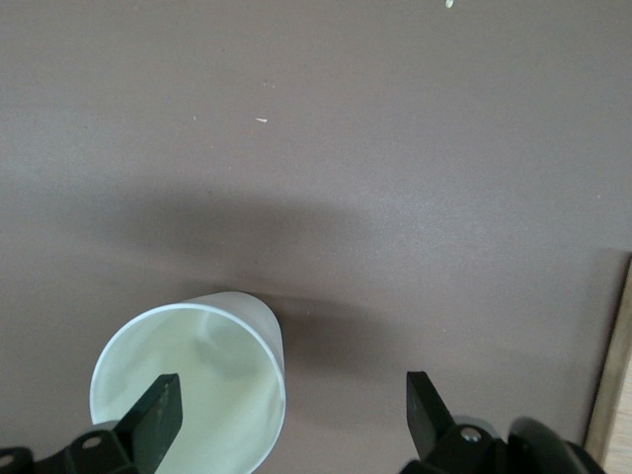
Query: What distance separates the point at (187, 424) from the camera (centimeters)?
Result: Around 17.9 centimeters.
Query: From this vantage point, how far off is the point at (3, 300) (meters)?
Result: Looks like 0.226 meters.
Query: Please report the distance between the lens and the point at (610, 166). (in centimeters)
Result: That's 21.6 centimeters.
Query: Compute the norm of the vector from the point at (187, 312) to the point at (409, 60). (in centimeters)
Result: ~19.2 centimeters
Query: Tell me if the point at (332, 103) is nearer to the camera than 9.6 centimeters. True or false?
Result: False
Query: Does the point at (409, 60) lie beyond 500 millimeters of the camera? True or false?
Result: False
